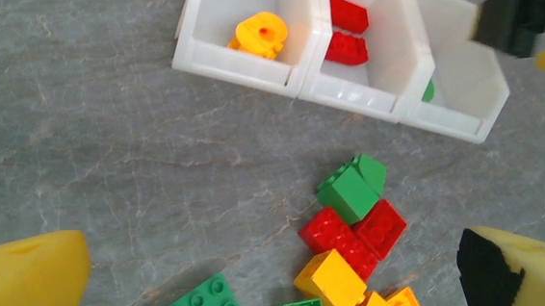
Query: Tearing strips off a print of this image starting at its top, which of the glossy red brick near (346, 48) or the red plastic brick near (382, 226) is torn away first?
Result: the glossy red brick
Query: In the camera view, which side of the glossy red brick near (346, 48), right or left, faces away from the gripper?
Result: right
